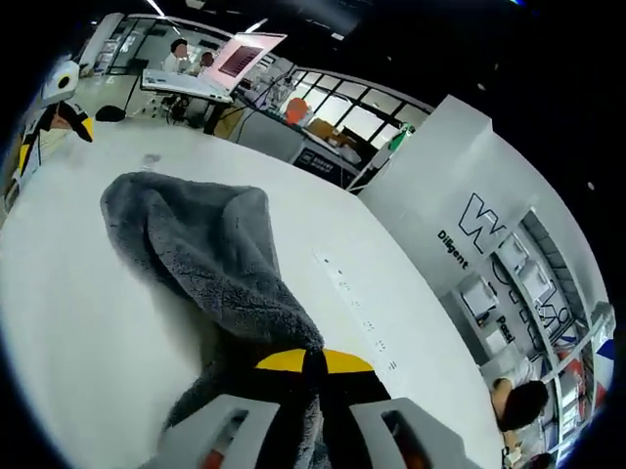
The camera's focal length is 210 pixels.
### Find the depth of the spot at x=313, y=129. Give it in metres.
2.472 meters

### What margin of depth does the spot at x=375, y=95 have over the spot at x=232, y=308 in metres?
3.011 meters

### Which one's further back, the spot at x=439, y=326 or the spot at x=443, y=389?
the spot at x=439, y=326

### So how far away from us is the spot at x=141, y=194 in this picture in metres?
0.195 meters

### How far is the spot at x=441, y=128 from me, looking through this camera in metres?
1.874 meters

